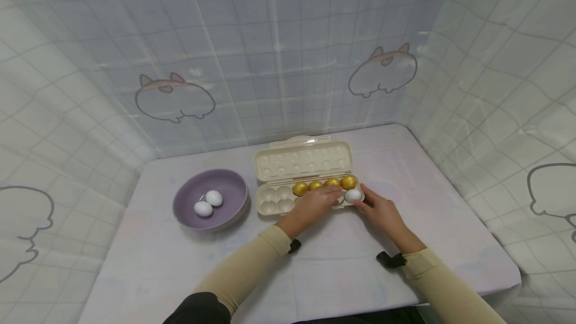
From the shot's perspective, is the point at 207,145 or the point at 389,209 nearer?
the point at 389,209

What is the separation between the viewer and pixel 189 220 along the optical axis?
594 millimetres

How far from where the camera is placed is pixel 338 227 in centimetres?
57.0

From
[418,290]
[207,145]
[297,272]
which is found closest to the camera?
[418,290]

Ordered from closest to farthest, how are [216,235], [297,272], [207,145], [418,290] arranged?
1. [418,290]
2. [297,272]
3. [216,235]
4. [207,145]

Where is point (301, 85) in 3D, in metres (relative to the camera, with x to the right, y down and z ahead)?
(0.016, -0.246, 0.610)

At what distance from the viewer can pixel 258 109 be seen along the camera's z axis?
66.0cm

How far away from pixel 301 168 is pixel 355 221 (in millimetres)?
231

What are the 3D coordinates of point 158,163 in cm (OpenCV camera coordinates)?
(-52.7, 0.7, 79.9)

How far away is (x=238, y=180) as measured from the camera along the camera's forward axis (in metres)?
0.64

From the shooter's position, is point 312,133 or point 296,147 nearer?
point 296,147

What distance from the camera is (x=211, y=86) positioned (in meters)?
0.58

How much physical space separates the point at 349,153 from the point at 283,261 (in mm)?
387

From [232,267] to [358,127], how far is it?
66.3 cm

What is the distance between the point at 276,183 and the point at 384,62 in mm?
491

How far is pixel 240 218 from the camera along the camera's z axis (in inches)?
23.37

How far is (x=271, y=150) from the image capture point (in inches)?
25.37

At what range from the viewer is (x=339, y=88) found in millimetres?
641

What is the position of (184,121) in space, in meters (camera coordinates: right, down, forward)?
(-0.356, -0.143, 0.665)

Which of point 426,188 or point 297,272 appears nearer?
point 297,272

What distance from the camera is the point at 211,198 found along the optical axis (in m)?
0.61

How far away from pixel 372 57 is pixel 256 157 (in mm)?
451

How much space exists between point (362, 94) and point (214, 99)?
460 millimetres
